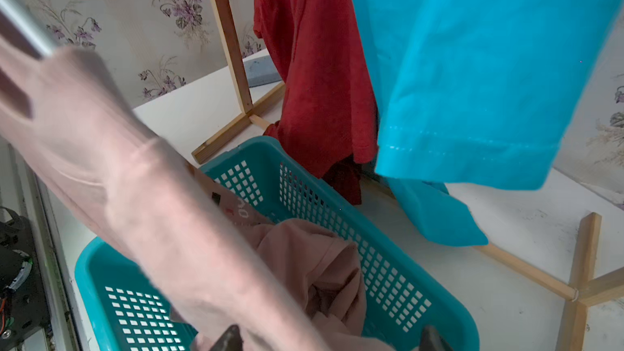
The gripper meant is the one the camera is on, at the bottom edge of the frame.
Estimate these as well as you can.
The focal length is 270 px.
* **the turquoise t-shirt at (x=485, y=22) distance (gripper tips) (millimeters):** 107
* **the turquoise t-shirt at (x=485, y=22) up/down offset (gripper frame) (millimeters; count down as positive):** -92
